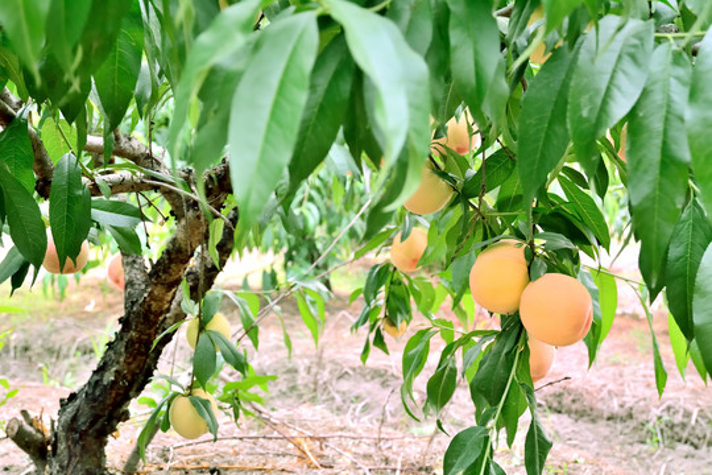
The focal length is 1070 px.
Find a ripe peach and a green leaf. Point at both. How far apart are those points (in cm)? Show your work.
Ripe peach: pixel (500, 276), depth ≈ 97.1 cm
Green leaf: pixel (659, 158), depth ≈ 65.3 cm
Difference across the image ≈ 10.0 cm
Depth difference = 97.1 - 65.3 = 31.8 cm
Distance = √(difference across the image² + depth difference²) = √(10.0² + 31.8²) = 33.3 cm
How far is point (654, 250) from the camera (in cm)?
64.4
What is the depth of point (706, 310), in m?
0.70
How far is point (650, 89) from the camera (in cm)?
67.0
